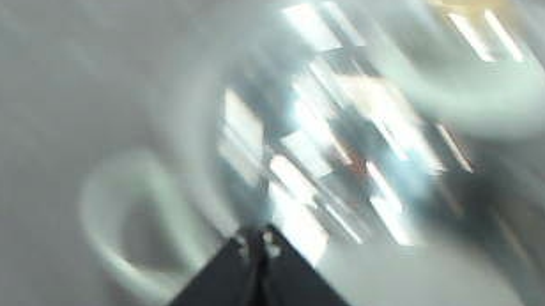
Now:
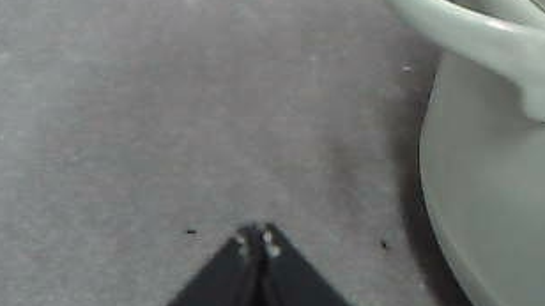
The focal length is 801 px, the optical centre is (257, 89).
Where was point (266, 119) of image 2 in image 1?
[63, 263]
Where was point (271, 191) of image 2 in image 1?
out of view
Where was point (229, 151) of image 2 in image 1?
[34, 304]
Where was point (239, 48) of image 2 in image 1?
[36, 191]
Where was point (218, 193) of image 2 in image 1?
out of view
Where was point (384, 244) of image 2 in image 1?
out of view
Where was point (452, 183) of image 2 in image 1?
out of view
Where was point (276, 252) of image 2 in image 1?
on the gripper
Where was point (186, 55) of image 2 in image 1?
out of view
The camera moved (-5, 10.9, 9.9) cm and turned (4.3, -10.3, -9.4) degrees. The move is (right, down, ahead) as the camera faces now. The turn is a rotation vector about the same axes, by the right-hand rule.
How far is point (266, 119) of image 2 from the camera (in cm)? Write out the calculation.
In image 1: (63, 263)
Lens distortion: small
Without the rotation = (63, 263) rotated by (-4.3, 10.3, 9.4) degrees = (178, 299)
Disparity in y = 299 − 119 = 180 px
Pixels from centre = 299 − 89 = 210 px
Depth = (focal length × move down − pixels from centre × move ahead) ÷ disparity = (801 × 10.9 − 210 × 9.9) ÷ 180 = (8730.9 − 2079) ÷ 180 = 6651.9 ÷ 180 = 37.0 cm
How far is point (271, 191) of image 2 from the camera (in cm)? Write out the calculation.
In image 1: out of view, so can't triangulate
Depth ≈ 32.6 cm
